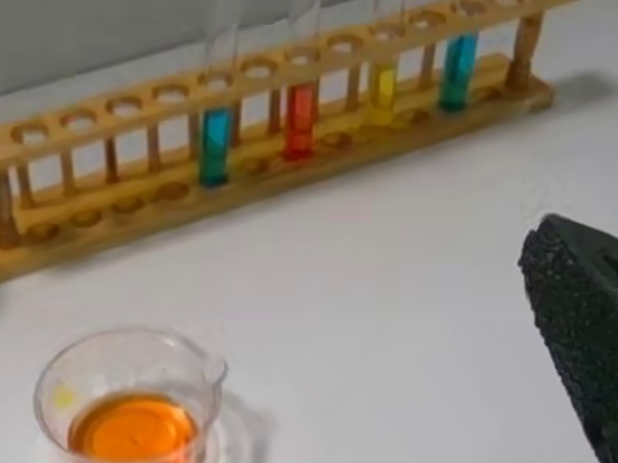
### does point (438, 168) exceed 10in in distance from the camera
yes

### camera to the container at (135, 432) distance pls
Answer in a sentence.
That's 19.0in.

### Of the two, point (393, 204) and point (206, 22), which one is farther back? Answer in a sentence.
That's point (206, 22).

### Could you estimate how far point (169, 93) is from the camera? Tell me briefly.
Around 22.9in.

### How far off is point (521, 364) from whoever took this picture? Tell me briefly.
Around 21.1in.

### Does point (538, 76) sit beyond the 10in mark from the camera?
yes

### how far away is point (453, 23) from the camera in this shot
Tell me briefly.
Approximately 25.4in.

